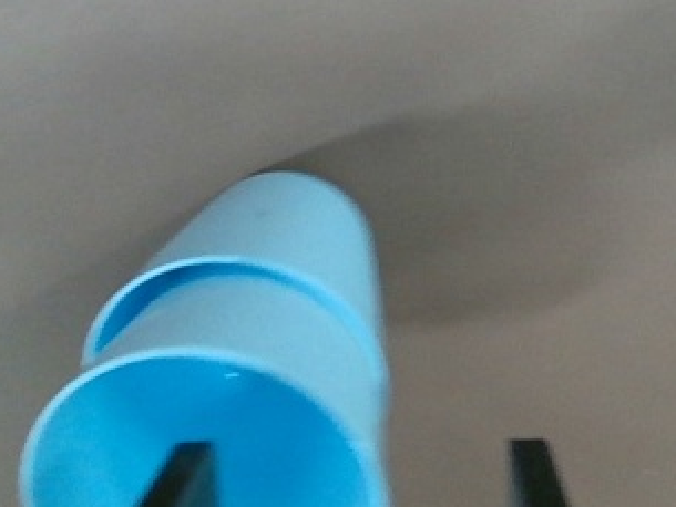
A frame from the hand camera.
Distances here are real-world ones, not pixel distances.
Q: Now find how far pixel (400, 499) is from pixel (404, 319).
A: 3.2 inches
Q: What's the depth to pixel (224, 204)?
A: 10.3 inches
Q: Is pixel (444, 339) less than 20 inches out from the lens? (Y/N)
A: Y
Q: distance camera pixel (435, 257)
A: 11.8 inches
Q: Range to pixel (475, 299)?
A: 12.0 inches
